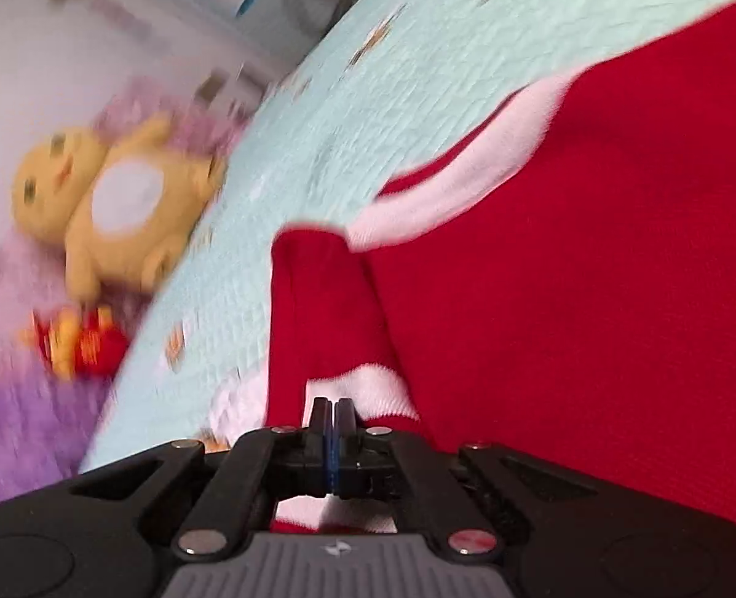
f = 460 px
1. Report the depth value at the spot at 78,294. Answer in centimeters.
104.2 cm.
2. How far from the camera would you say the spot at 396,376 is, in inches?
6.5 in.
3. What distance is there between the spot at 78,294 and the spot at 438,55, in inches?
43.4 in.
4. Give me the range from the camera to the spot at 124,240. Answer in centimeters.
104.4 cm.
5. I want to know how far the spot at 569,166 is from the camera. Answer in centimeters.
14.9 cm.
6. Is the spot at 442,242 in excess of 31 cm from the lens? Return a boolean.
False
